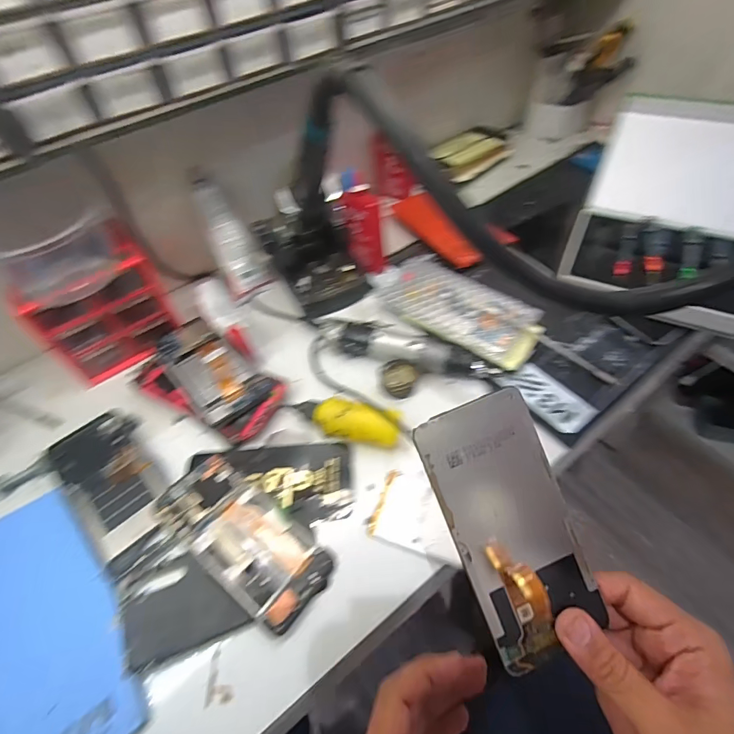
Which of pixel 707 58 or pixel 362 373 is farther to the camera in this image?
pixel 707 58

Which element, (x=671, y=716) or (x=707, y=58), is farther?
(x=707, y=58)

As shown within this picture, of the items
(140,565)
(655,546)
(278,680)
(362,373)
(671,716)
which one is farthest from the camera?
(655,546)

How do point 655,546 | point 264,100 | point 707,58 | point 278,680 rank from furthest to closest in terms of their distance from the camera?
point 655,546, point 707,58, point 264,100, point 278,680

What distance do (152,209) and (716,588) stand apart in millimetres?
1373

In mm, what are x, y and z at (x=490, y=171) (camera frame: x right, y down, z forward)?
(203, -323, 682)

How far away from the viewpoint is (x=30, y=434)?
0.45 metres

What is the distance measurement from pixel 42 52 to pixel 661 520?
54.27 inches

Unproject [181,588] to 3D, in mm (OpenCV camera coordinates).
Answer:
(-149, 178, 332)

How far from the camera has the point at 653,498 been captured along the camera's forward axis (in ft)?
3.50

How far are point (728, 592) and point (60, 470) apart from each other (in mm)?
1329

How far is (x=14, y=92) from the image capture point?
0.28m

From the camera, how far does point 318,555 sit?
0.34m

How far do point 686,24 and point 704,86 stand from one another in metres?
0.09

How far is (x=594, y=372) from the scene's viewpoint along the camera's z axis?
0.43 meters

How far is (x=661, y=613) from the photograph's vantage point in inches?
9.37

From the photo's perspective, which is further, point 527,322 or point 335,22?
point 527,322

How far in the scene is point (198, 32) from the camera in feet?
1.07

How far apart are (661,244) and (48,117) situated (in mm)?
618

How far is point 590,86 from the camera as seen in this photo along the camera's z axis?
2.261 feet

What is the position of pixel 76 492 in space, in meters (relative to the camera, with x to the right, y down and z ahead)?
(-0.266, 0.115, 0.378)

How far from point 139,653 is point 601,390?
0.46m

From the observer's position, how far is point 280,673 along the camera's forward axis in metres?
0.30
